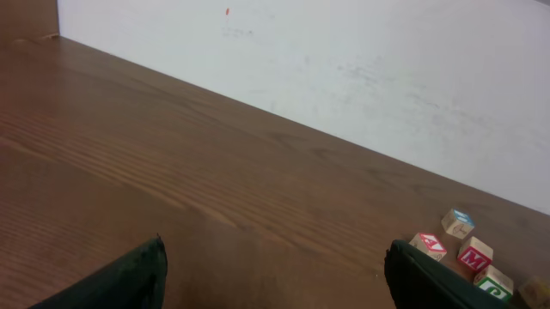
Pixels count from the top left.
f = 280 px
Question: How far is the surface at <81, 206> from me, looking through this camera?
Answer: 10.9 inches

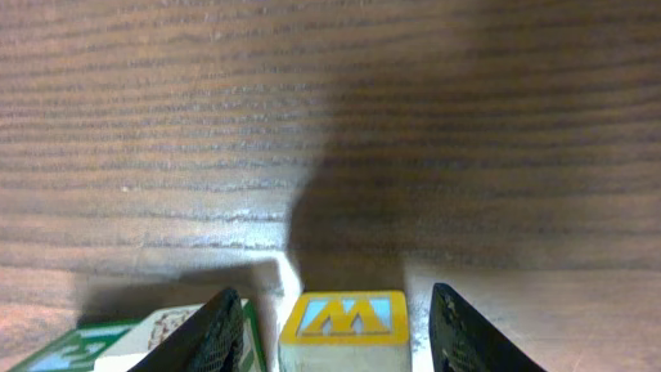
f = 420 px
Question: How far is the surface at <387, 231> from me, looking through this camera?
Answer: 4.6 inches

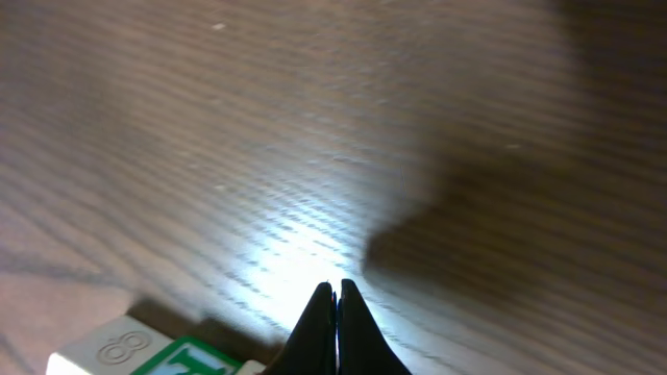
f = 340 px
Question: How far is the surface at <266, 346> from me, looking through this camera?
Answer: 5.0 inches

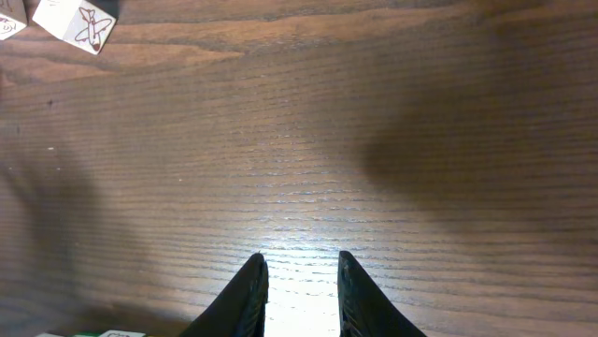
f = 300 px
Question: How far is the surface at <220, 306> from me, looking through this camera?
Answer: 2.5 inches

